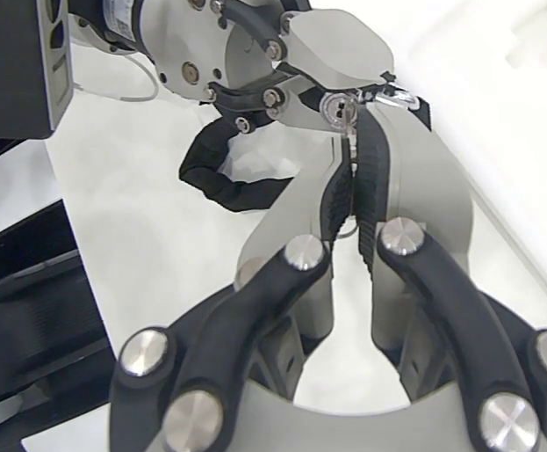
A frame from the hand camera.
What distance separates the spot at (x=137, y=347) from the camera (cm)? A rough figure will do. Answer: 8 centimetres
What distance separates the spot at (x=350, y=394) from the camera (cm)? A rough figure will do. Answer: 34 centimetres
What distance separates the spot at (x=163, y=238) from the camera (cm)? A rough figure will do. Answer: 40 centimetres
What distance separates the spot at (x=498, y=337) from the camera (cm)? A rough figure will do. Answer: 7 centimetres
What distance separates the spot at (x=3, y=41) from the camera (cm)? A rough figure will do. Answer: 13 centimetres
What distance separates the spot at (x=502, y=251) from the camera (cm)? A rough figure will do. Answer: 29 centimetres
